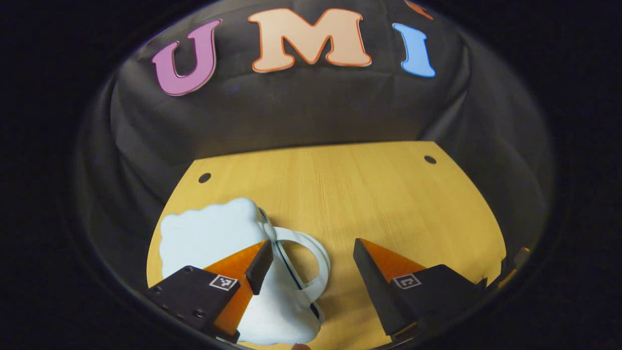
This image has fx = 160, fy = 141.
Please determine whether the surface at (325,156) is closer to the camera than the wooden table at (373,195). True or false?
false
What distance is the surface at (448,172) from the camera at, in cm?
about 42.8 cm
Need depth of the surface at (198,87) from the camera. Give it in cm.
about 33.5 cm
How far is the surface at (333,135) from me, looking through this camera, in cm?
about 54.1 cm
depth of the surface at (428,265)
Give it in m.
about 0.213 m
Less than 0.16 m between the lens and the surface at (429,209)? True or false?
false
